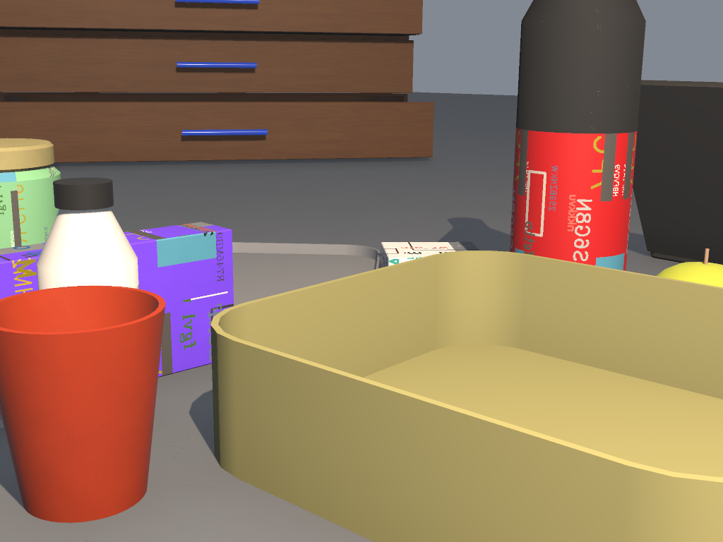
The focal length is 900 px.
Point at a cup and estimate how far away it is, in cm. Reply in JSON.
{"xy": [80, 396], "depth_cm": 38.4}
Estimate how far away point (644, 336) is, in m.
0.580
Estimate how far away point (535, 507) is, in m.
0.332
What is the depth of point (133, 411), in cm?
40.3
